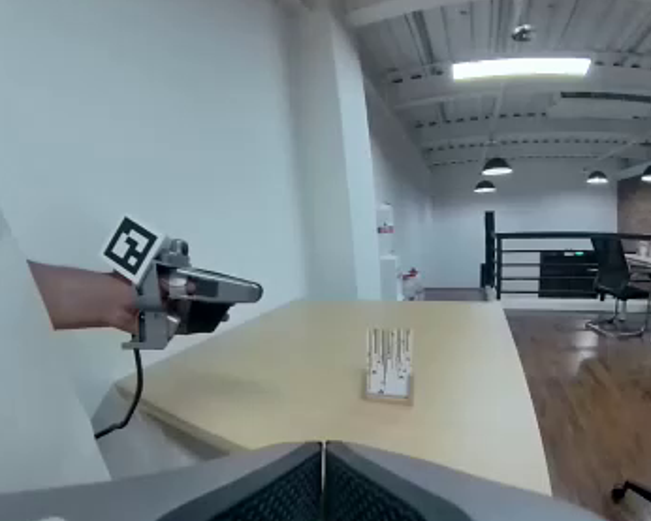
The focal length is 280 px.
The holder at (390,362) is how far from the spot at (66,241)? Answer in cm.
82.8cm
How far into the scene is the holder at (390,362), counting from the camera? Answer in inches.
19.9in
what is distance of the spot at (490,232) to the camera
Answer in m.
3.887m
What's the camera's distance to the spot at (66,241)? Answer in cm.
58.8cm
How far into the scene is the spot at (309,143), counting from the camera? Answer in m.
1.629m
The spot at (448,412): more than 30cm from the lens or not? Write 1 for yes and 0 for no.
1
